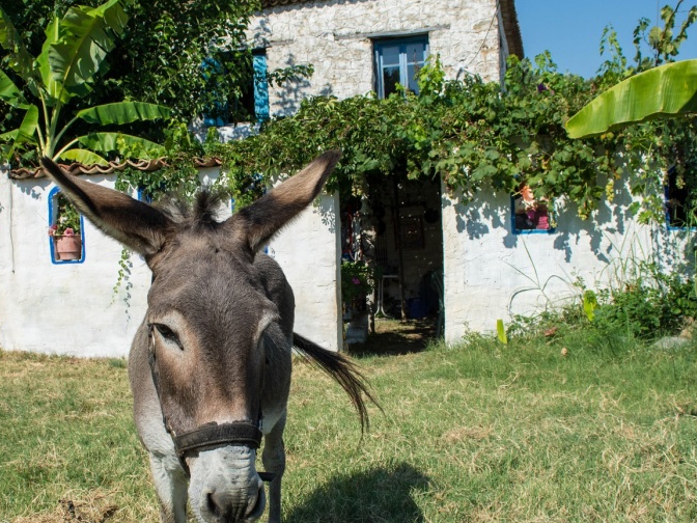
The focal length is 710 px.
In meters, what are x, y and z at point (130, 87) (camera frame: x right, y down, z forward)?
(-4.38, -3.49, 13.94)

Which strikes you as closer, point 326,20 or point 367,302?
point 367,302

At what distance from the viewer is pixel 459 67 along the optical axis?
16267mm

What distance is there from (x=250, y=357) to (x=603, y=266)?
29.1 ft

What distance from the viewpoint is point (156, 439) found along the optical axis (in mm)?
3067

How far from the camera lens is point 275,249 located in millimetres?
10554

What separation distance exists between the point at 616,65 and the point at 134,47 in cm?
896

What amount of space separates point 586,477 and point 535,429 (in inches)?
44.4

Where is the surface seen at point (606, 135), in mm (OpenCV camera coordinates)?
(3248, -1601, 9739)

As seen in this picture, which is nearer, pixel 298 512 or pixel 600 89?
pixel 298 512

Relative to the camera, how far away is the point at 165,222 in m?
2.86

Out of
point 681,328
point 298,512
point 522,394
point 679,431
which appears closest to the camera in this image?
point 298,512

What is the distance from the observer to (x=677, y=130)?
9.70 m

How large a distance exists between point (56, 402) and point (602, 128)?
5678mm

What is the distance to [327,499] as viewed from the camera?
4.50m

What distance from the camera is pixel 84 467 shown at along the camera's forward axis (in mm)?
4880

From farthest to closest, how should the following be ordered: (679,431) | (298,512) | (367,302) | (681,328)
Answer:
(367,302) → (681,328) → (679,431) → (298,512)

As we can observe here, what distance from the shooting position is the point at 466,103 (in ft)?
33.8

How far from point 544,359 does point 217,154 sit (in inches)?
209

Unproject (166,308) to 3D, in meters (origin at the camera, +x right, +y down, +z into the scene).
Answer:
(-0.62, 0.16, 2.35)

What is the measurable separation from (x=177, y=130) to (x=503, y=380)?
652 cm

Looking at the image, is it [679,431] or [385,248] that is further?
[385,248]

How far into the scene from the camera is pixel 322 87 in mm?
16572
